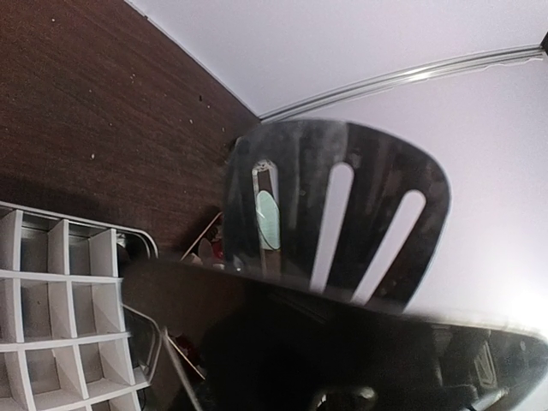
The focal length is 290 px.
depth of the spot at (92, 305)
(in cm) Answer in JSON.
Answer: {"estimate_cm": 21.8}
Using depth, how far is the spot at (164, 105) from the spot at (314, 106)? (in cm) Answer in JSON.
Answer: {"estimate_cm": 50.4}
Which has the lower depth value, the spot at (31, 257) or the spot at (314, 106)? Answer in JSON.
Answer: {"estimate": "spot at (31, 257)"}
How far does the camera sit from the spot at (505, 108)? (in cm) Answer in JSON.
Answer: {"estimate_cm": 59.9}
